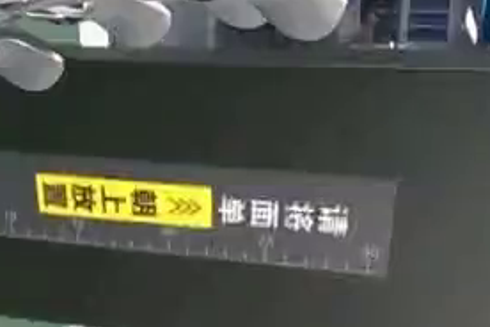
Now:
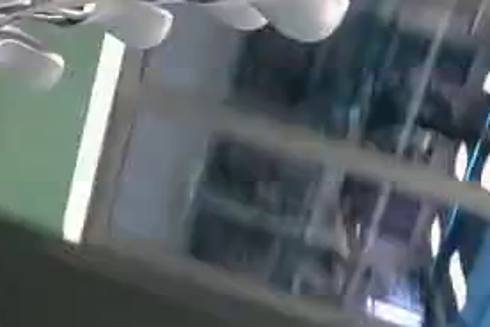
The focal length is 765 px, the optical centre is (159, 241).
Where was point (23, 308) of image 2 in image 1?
[54, 123]
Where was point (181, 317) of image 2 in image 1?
[200, 80]
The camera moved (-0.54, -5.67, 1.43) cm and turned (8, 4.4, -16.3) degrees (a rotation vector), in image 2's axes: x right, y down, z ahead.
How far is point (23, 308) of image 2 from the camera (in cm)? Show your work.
Same point in image 1: (54, 123)
Lens distortion: small
With the camera's turn undone = (54, 123) rotated by (-8, -4.4, 16.3) degrees = (18, 196)
Shift in y = 196 − 308 = -112 px
Pixels from centre = 196 − 241 = -45 px
Depth = (focal length × move down − pixels from centre × move ahead) ÷ shift = (765 × (-5.67) − (-45) × 1.43) ÷ (-112) = (-4337.55 − (-64.35)) ÷ (-112) = -4273.2 ÷ (-112) = 38.2 cm
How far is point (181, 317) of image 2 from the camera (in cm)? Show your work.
Same point in image 1: (200, 80)
Lens distortion: small
With the camera's turn undone = (200, 80) rotated by (-8, -4.4, 16.3) degrees = (169, 197)
Shift in y = 197 − 317 = -120 px
Pixels from centre = 197 − 241 = -44 px
Depth = (focal length × move down − pixels from centre × move ahead) ÷ shift = (765 × (-5.67) − (-44) × 1.43) ÷ (-120) = (-4337.55 − (-62.92)) ÷ (-120) = -4274.63 ÷ (-120) = 35.6 cm
